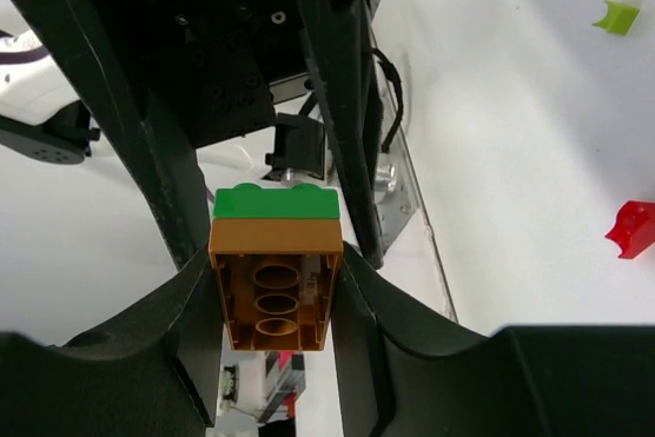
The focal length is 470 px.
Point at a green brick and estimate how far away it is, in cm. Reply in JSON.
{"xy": [276, 203], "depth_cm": 11.6}
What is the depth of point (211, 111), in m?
0.188
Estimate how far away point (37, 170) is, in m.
1.032
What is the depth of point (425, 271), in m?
0.474
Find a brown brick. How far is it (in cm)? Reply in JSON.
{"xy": [276, 293], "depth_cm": 12.7}
